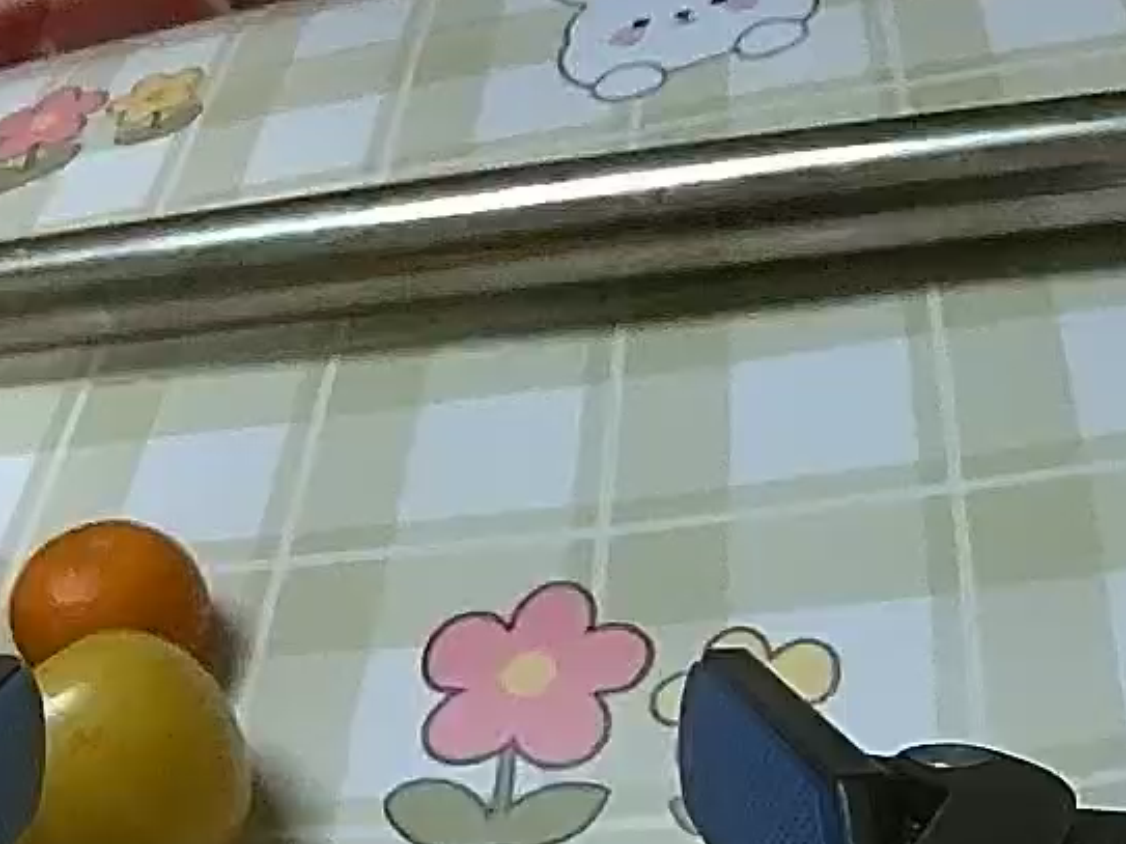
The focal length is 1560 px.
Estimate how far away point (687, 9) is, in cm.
40.7
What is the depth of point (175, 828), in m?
0.24
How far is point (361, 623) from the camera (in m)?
0.29
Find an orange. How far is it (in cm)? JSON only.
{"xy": [100, 575], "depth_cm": 28.2}
